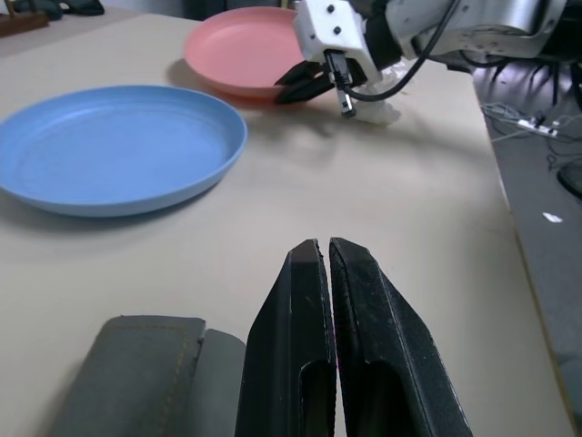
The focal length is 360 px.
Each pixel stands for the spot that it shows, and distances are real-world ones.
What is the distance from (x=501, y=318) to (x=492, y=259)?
50 millimetres

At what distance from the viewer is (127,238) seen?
23.3 centimetres

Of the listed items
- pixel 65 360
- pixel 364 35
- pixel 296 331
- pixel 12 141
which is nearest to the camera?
pixel 296 331

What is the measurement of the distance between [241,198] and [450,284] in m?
0.158

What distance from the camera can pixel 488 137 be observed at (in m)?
0.395

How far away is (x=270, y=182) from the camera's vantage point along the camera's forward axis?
29.3 cm

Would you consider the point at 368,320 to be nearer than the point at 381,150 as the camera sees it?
Yes

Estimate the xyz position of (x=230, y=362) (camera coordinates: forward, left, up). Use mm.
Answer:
(150, 26, -60)

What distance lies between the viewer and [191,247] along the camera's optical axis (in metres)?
0.232

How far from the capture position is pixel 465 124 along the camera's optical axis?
0.409 m

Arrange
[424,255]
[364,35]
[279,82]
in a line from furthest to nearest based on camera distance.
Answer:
1. [279,82]
2. [364,35]
3. [424,255]

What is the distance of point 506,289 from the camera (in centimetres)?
22.9

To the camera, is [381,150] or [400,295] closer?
[400,295]

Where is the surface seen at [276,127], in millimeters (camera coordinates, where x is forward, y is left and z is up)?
(361, 14, 92)

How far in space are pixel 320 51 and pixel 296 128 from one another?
0.083 m

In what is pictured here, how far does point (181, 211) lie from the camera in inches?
10.13

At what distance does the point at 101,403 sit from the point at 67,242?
0.134 metres

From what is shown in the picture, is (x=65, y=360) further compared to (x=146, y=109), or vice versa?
(x=146, y=109)

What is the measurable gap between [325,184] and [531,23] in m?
0.203

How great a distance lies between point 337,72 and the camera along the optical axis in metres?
0.303

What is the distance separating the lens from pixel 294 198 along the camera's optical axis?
0.917ft

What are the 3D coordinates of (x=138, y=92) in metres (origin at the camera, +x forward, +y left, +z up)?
(0.365, 0.156, 0.131)
